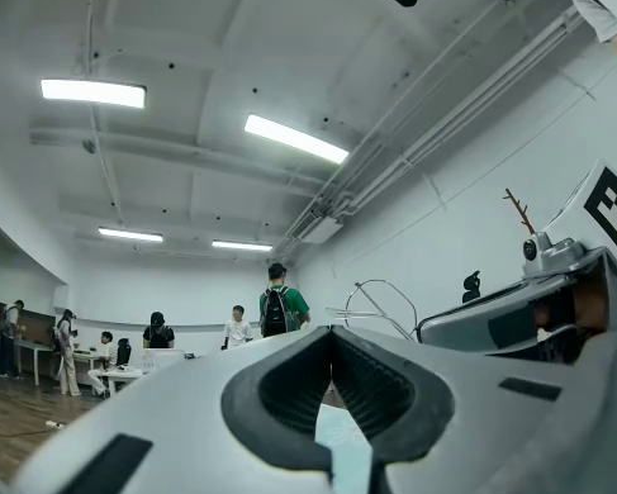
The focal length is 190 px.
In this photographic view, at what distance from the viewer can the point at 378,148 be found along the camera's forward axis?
2637 mm

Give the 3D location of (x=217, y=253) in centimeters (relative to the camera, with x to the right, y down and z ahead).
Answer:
(-212.3, 17.6, 428.5)

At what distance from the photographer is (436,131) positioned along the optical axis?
185.4 cm

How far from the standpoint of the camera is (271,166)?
2.738 metres

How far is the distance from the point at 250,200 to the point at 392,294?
2.957 metres

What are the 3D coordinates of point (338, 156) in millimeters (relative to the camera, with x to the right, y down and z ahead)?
(365, -1122, 2190)

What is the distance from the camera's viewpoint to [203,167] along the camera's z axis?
245.1 centimetres

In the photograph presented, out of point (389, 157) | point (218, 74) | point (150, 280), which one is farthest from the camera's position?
point (150, 280)

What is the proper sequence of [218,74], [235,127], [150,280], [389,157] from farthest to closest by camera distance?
1. [150,280]
2. [389,157]
3. [235,127]
4. [218,74]

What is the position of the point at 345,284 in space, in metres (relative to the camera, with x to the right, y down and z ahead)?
(0.707, 0.733, 3.641)

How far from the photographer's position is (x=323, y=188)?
113.80 inches

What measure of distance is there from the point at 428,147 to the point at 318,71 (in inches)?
69.30

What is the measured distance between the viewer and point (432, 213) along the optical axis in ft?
7.536

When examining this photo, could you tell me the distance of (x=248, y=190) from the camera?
323.7 centimetres

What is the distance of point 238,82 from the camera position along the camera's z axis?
1844 millimetres

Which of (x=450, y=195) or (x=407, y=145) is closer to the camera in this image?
(x=450, y=195)

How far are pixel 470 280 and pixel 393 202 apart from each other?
174.5 cm

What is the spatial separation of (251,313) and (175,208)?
108.09 inches

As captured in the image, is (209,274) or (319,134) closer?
(319,134)

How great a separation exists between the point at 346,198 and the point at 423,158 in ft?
4.573

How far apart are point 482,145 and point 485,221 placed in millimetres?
1016

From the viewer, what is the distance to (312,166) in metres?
3.032

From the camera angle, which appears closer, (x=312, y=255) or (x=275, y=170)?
(x=275, y=170)
